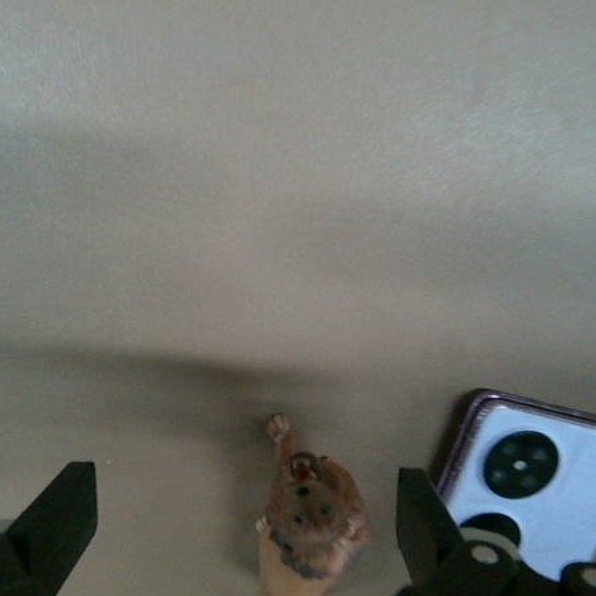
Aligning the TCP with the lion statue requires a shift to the right.
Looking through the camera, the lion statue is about 6.0 in away.
